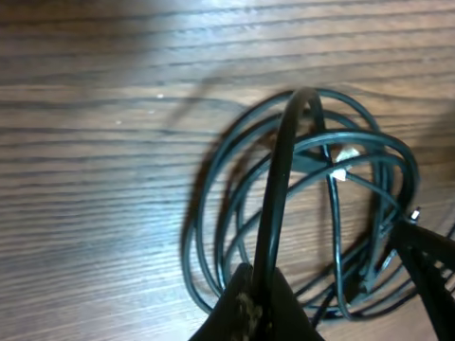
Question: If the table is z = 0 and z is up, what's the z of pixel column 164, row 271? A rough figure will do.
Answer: Its height is 0 inches.

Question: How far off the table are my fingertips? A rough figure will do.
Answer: The tips are 3 inches up.

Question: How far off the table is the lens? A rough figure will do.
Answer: The camera is at 5 inches.

